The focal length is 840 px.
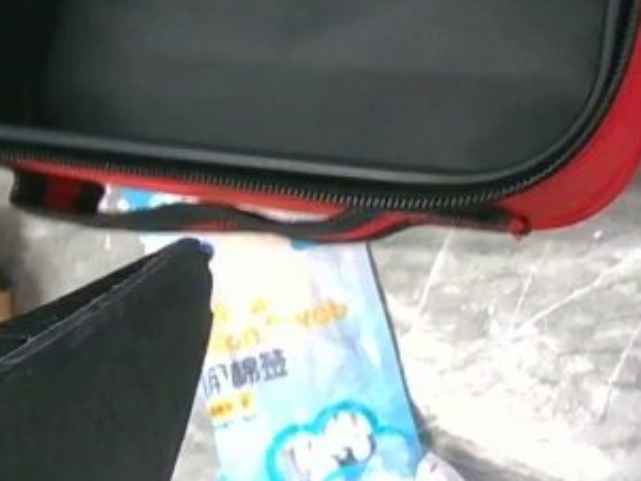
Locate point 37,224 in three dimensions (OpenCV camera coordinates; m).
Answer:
(-0.122, -0.008, 0.399)

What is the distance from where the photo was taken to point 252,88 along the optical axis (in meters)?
0.334

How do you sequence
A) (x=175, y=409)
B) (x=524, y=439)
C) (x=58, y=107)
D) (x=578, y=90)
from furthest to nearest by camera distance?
(x=58, y=107), (x=524, y=439), (x=578, y=90), (x=175, y=409)

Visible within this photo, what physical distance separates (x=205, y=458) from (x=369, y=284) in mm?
105

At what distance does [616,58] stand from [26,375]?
0.137 metres

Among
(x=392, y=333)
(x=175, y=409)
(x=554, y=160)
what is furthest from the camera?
(x=392, y=333)

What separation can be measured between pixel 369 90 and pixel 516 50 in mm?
58

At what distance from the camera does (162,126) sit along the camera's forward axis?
354 millimetres

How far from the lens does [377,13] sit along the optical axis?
0.307m

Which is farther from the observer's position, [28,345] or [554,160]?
[554,160]

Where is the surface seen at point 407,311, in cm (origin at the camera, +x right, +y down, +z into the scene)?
(3.3, 2.6, 31.7)

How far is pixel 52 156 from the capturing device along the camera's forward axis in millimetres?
243

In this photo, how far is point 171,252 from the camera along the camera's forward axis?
142 mm

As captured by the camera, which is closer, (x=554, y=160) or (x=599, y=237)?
(x=554, y=160)

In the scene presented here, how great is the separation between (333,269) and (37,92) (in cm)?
13.7

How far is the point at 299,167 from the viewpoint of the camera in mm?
206

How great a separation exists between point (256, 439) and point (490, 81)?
0.515 ft

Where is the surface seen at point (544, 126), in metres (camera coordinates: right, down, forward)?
(0.076, -0.039, 0.276)

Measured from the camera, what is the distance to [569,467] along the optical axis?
29.2 centimetres

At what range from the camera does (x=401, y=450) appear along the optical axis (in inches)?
12.52

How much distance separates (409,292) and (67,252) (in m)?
0.162

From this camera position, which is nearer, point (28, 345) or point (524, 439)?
point (28, 345)

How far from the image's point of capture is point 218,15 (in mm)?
341
